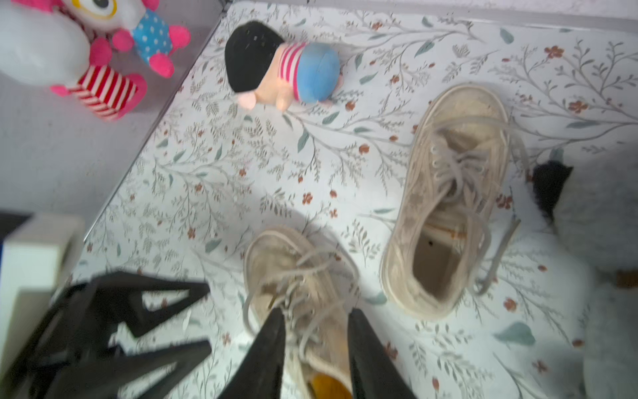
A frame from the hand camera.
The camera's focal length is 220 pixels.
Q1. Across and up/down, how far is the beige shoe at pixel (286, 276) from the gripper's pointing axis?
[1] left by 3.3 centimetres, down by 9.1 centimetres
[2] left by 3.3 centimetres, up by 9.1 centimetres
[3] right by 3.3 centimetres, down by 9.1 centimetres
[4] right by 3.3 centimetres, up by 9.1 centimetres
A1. [1]

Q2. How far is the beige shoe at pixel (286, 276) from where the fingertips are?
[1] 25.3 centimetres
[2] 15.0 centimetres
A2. [2]

